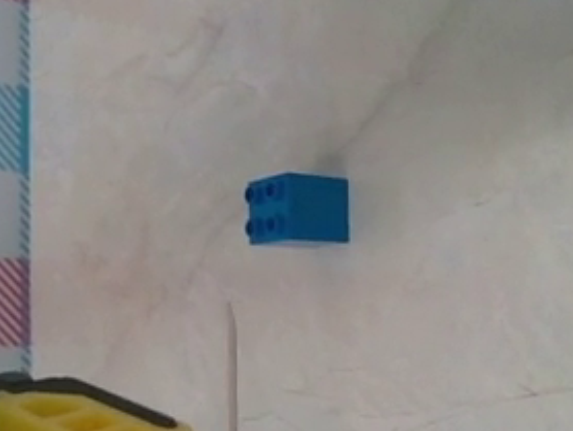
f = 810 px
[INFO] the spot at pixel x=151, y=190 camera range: 56.4 centimetres
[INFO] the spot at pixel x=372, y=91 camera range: 40.0 centimetres
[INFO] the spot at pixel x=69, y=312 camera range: 66.3 centimetres
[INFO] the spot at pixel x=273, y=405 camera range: 44.2 centimetres
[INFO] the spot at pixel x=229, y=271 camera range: 48.4 centimetres
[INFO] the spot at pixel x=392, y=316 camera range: 37.7 centimetres
